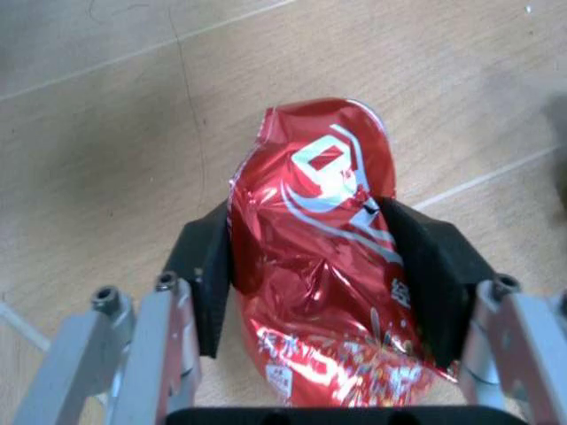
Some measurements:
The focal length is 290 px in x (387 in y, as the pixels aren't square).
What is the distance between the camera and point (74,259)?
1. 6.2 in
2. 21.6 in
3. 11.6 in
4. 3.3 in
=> 1
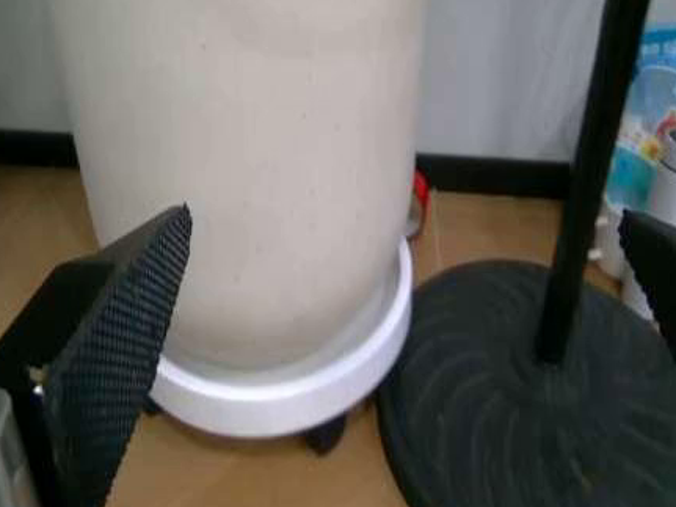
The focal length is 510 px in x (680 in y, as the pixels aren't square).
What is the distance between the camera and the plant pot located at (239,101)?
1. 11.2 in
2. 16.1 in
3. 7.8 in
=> 2
